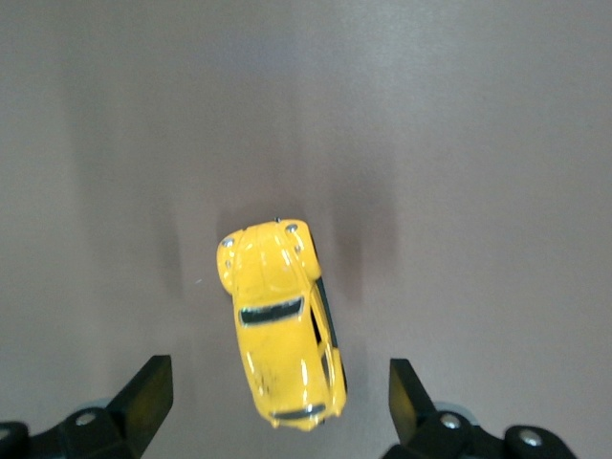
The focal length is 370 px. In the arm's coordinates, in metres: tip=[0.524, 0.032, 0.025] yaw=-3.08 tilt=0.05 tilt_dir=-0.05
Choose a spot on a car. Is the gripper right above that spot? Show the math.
Car: pixel (280, 321)
Spot straight below the gripper: (284, 364)
Offset right in the image ≈ -0.002 m
Offset up in the image ≈ 0.019 m
Image right, in the arm's axes = (cos(yaw), sin(yaw)) = (cos(-3.08), sin(-3.08)) = (-0.998, -0.062)
Image up, in the arm's axes = (-sin(yaw), cos(yaw)) = (0.062, -0.998)
Move = offset right × image right + offset up × image up = -0.002 × (-0.998, -0.062) + 0.019 × (0.062, -0.998) = (0.003, -0.019) m
Target = tip + move = (0.524, 0.032) + (0.003, -0.019) = (0.527, 0.013) m
Length of the move = √(0.003² + (-0.019)²) = 0.019 m
Lined up (within 0.02 m)? 0.019 < 0.02, so yes
